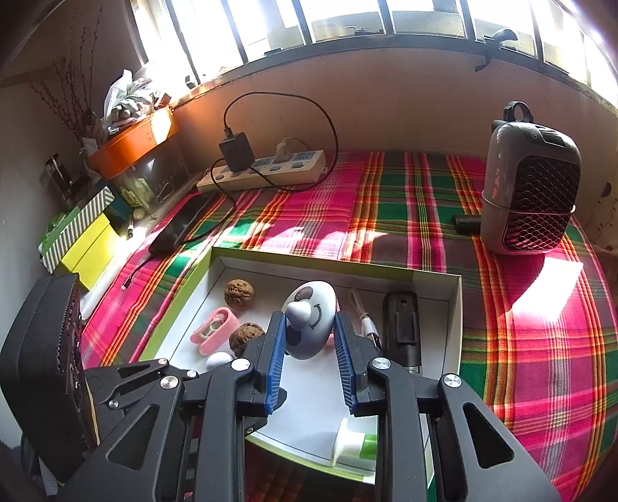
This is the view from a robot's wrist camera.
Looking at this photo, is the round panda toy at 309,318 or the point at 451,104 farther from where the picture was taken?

point at 451,104

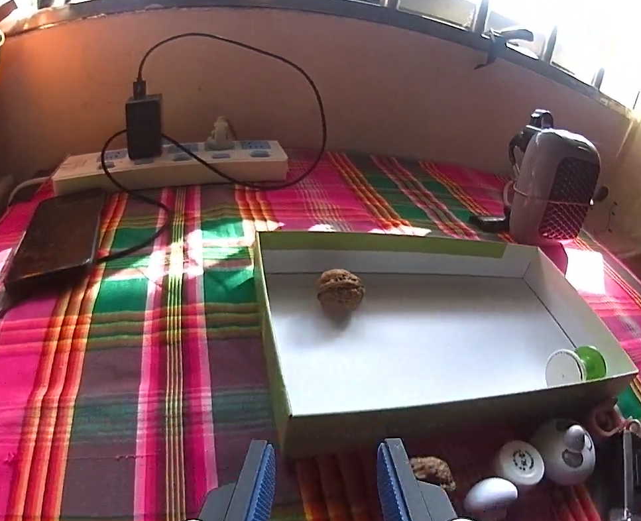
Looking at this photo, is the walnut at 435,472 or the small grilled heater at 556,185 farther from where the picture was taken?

small grilled heater

